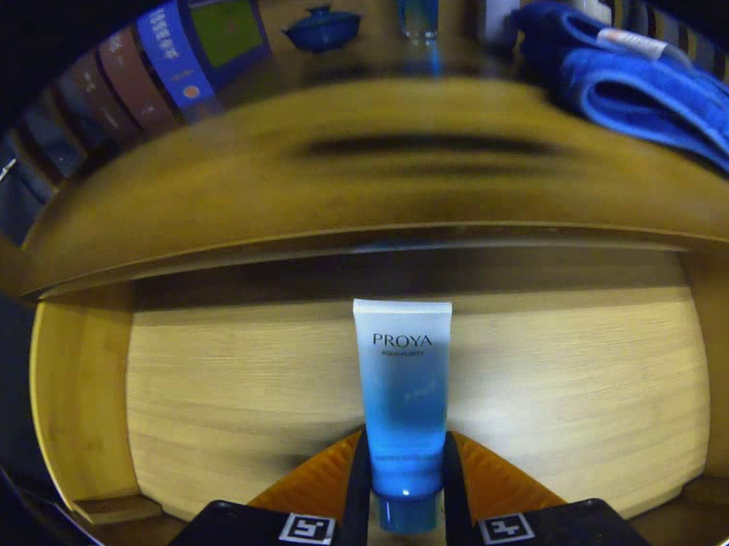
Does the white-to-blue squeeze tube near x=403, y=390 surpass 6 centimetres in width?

No.

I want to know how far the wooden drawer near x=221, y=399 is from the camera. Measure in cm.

17.9 centimetres.

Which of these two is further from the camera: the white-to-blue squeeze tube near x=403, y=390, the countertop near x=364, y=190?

The white-to-blue squeeze tube.

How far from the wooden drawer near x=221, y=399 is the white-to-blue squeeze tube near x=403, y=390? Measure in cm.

14.5 centimetres.

